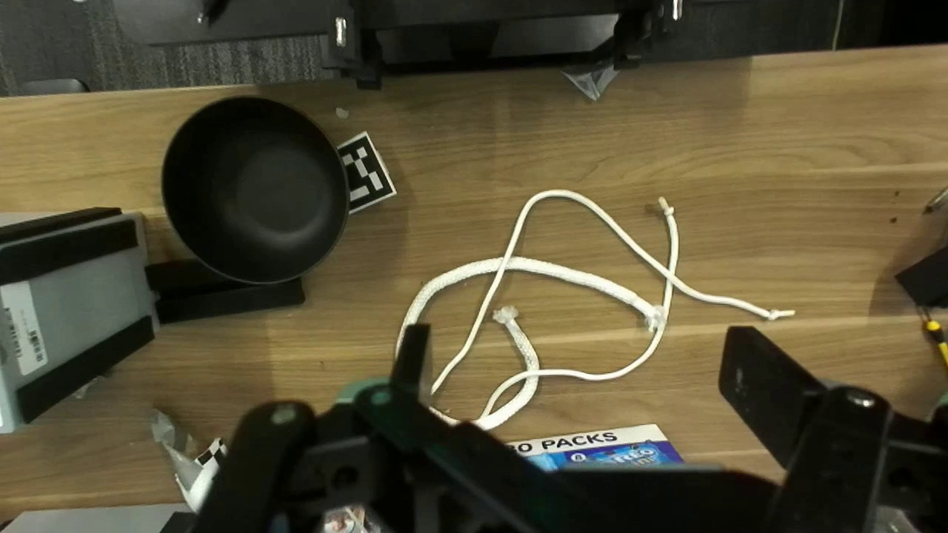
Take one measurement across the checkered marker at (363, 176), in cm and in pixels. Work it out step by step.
Actual span ~ 6.5 cm
Edge pixels: (348, 140), (374, 203)
Span in the image = sqrt((374 - 348)**2 + (203 - 140)**2) = 68 px
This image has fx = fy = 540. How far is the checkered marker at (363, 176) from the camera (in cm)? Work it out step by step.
Distance = focal length * actual span / span in the image = 540 * 6.5 / 68 = 51.6 cm
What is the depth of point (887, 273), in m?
0.603
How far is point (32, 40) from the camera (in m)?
1.215
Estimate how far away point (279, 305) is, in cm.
58.6
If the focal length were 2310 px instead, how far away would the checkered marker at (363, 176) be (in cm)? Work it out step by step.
Distance = focal length * actual span / span in the image = 2310 * 6.5 / 68 = 220.8 cm
